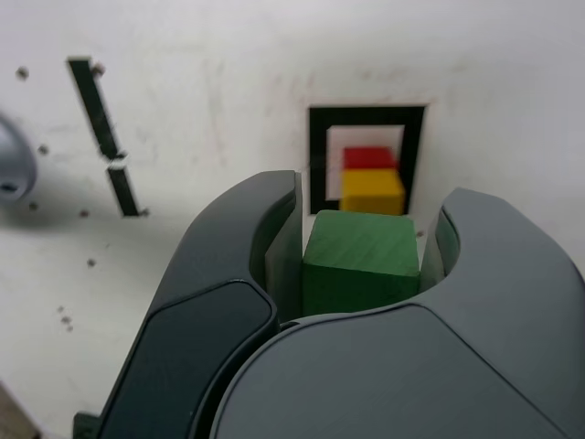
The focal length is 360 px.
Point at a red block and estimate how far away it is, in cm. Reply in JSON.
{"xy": [358, 157], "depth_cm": 29.3}
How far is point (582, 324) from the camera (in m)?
0.061
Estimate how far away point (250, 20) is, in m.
0.256
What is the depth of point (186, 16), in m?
0.257
